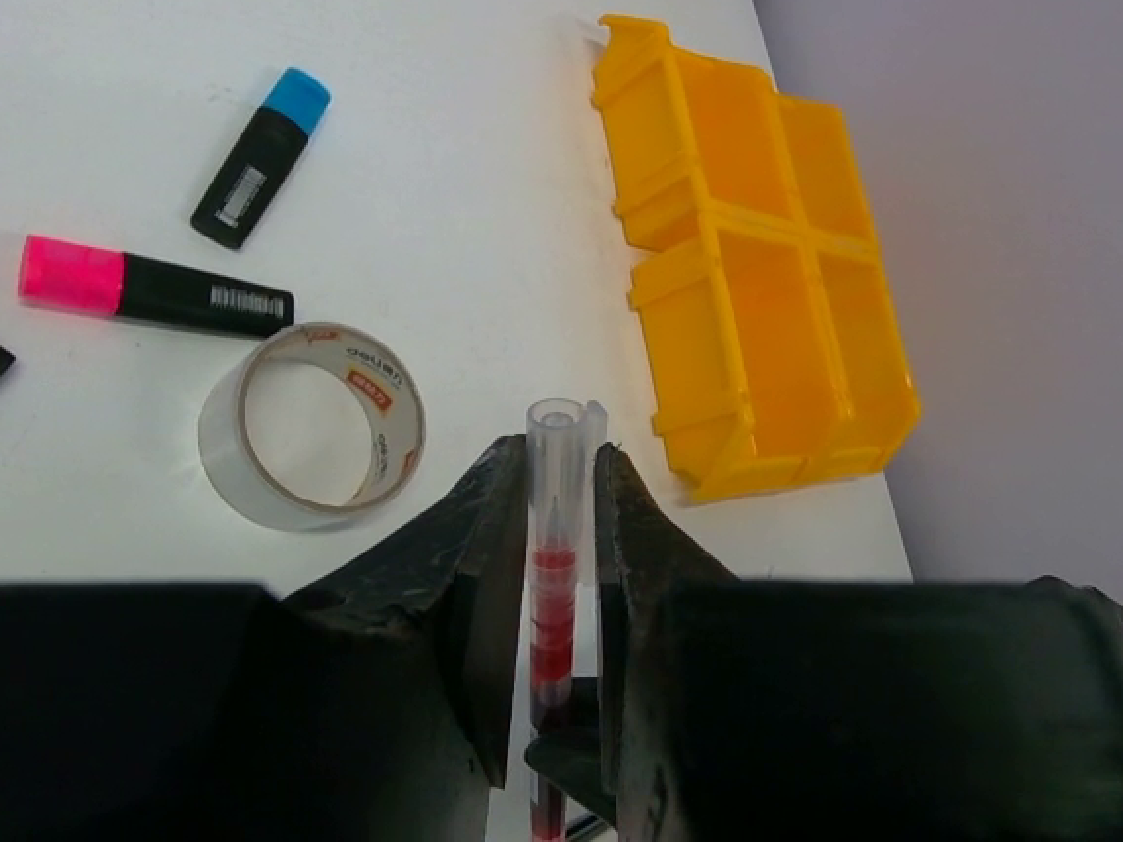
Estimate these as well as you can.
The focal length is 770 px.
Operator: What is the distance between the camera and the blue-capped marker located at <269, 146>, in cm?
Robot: Roughly 36.8 centimeters from the viewpoint.
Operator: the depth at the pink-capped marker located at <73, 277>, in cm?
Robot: 29.5 centimeters from the camera.
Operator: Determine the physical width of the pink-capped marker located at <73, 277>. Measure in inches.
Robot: Just about 1.0 inches.
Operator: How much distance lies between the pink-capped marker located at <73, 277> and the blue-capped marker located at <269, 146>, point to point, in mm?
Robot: Estimated: 113 millimeters.
